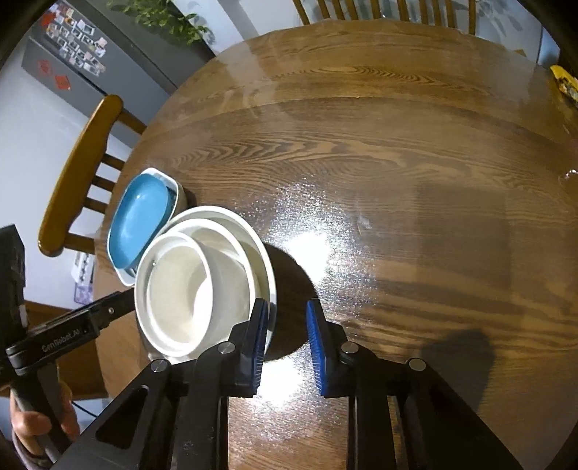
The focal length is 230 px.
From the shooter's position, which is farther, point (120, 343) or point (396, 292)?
point (120, 343)

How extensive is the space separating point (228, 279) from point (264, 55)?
0.44 meters

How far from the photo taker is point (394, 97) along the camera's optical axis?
0.21m

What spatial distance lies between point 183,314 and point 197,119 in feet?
1.03

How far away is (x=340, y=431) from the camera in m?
0.12

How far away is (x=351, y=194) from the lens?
188 millimetres

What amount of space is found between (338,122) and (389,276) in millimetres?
167

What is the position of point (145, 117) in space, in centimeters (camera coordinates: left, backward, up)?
(87.8, -104.3, 74.0)

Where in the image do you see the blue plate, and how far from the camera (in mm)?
(141,220), 264 mm

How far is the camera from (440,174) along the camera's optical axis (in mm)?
165

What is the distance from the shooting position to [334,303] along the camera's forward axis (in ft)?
0.54

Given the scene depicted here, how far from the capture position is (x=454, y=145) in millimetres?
166

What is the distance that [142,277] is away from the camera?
0.14 m

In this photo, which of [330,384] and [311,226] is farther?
[311,226]

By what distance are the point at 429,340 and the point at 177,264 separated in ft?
0.66

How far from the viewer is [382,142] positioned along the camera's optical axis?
0.635ft

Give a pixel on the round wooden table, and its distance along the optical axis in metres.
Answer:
(398, 180), 0.177 metres

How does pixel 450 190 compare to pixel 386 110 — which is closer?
pixel 450 190

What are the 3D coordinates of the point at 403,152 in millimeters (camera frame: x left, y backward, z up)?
(-108, -183, 79)
